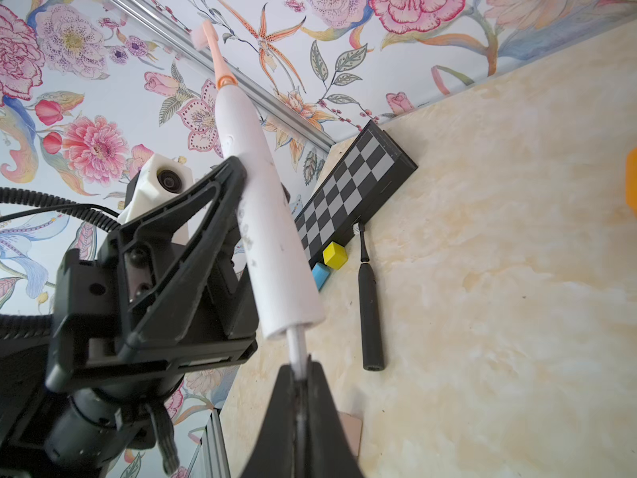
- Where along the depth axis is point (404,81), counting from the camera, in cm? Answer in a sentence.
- From the lens, point (404,81) is about 45.8 centimeters away.
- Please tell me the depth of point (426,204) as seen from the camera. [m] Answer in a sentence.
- Point (426,204) sits 0.372 meters from the camera.
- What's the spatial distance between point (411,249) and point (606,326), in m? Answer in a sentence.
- The direct distance between point (411,249) and point (606,326) works out to 0.184 meters.
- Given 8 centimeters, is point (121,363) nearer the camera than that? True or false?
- false
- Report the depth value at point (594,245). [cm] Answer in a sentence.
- Along the camera's viewing axis, point (594,245) is 22.1 centimeters out.
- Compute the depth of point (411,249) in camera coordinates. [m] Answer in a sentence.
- The camera sees point (411,249) at a depth of 0.363 meters.
